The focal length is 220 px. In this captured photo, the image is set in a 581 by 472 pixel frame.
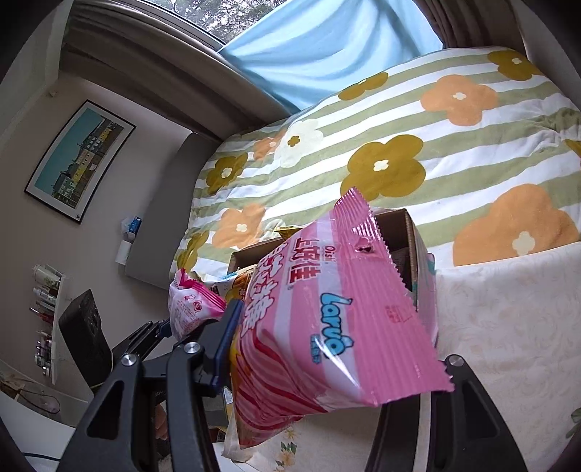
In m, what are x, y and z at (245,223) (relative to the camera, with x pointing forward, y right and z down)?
(0.940, -0.194, -0.110)

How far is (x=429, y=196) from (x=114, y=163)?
160.7 cm

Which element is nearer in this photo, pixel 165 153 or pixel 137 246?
pixel 137 246

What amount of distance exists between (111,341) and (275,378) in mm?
1433

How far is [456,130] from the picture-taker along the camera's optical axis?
17.33 inches

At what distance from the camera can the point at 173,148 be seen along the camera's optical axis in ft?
4.257

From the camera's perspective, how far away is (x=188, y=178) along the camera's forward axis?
50.58 inches

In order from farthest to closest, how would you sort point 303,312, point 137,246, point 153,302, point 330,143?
point 153,302 > point 137,246 > point 330,143 > point 303,312

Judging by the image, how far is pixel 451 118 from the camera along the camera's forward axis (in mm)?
455

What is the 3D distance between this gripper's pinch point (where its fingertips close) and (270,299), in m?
0.049

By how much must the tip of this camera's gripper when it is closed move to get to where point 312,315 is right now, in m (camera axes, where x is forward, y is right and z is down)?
(-0.060, 0.006, -0.015)

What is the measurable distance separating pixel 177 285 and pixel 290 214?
0.616m

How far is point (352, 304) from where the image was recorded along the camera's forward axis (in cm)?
7.0

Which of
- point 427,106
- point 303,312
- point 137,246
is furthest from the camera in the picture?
point 137,246

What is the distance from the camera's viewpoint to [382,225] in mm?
236

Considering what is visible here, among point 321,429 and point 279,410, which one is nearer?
point 279,410

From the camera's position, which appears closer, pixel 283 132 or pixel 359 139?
pixel 359 139

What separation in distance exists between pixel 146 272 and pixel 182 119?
103.7 cm

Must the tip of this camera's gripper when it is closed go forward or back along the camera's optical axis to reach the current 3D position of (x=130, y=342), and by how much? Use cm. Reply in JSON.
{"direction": "forward", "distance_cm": 6.1}

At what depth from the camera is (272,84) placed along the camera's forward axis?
1142mm

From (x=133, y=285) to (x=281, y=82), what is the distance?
152.8 cm

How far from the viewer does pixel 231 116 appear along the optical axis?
1.307 m

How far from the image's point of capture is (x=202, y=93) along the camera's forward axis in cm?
110.8

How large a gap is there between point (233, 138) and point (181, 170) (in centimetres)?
40.1

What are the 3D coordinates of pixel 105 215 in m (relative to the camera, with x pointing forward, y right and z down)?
(0.973, -1.101, -0.196)

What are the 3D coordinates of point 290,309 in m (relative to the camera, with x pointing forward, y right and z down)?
(0.074, 0.000, 0.020)

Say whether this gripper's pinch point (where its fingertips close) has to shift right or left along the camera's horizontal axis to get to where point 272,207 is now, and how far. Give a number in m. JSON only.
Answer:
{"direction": "left", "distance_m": 0.075}
